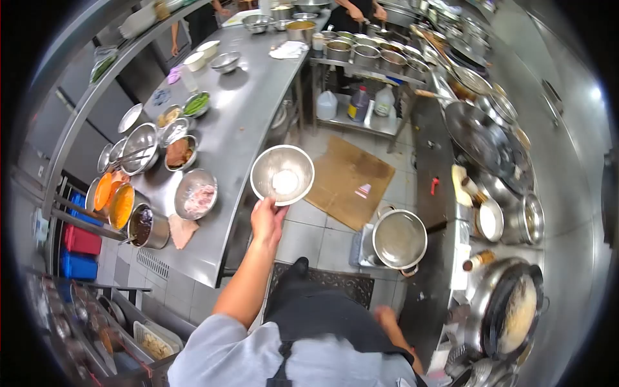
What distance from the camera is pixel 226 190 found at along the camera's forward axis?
0.623m

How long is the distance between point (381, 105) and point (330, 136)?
20.65 inches

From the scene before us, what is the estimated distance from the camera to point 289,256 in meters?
1.321

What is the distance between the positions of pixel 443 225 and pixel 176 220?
1055 millimetres

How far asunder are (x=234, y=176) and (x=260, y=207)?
0.244 metres

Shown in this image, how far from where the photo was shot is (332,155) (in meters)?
1.633

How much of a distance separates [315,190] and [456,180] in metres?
1.041

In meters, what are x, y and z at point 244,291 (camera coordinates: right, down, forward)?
(-0.147, 0.198, 0.369)

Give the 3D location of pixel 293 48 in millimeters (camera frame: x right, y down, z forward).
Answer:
(-116, -827, 867)

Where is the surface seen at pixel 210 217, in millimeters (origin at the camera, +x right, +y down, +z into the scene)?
(-345, 64, 592)

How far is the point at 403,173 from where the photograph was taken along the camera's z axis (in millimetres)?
1562

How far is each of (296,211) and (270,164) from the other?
93.6 cm

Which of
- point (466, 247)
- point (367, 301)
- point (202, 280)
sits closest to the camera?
point (202, 280)

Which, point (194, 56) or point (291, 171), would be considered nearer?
point (291, 171)

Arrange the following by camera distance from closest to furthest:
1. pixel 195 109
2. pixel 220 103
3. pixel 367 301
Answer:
pixel 195 109
pixel 220 103
pixel 367 301

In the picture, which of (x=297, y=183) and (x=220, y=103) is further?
(x=220, y=103)

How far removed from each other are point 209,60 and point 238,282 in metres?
1.274

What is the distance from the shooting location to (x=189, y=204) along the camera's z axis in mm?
566

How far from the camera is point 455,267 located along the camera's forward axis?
57.3 centimetres

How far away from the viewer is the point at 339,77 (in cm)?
173.2

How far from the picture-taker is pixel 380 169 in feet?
5.216

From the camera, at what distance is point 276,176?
23.42 inches
